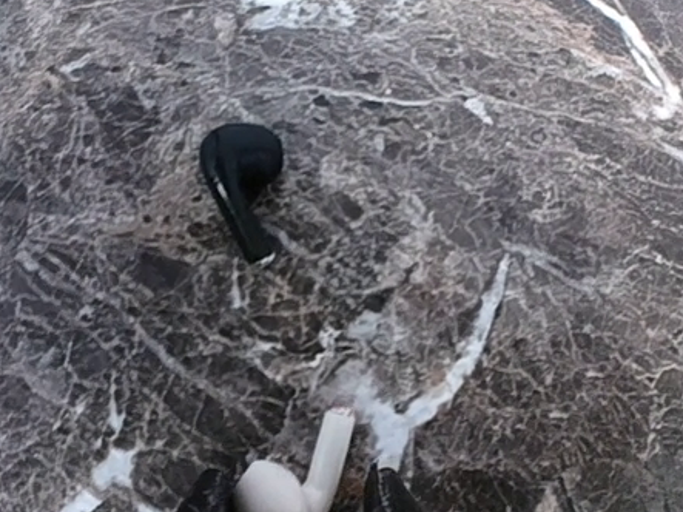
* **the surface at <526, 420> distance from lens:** 10.7 centimetres
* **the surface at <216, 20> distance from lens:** 13.4 centimetres
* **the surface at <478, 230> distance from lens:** 12.0 centimetres
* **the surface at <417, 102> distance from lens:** 13.0 centimetres
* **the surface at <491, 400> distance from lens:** 10.8 centimetres
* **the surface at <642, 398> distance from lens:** 11.0 centimetres
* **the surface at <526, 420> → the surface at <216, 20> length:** 12.9 centimetres
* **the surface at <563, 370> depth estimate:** 11.1 centimetres
